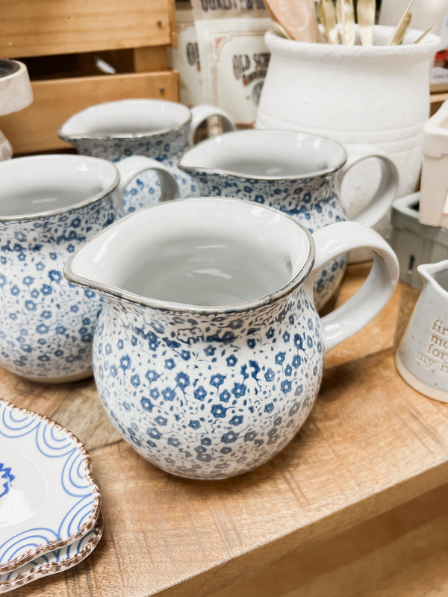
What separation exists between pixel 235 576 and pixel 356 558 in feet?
1.31

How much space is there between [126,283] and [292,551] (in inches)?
10.1

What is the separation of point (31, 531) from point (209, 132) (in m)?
0.65

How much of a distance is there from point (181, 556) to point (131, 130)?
0.55m

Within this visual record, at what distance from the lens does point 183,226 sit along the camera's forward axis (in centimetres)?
48

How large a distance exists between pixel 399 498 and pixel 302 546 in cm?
10

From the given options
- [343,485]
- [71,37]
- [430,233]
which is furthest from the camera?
[71,37]

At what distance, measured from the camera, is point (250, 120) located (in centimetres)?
86

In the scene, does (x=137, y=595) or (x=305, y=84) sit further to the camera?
(x=305, y=84)

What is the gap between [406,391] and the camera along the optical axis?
0.55 metres

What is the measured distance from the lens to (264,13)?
0.81 m

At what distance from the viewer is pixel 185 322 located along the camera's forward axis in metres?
0.36

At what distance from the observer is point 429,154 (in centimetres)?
53

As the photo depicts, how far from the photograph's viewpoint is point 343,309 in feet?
1.66

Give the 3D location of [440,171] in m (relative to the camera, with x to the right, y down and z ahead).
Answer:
(0.21, -0.13, 0.54)

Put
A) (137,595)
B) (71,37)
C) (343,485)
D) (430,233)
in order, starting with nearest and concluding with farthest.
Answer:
(137,595), (343,485), (430,233), (71,37)

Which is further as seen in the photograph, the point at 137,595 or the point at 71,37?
the point at 71,37

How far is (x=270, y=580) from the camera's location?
0.74 m

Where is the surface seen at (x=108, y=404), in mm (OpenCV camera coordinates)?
(-89, 82, 422)

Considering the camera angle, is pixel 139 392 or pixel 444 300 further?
pixel 444 300

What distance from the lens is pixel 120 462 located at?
49 cm

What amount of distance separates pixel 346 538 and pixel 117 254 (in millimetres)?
581

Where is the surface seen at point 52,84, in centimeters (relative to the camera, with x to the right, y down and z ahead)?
(-24, -29, 75)
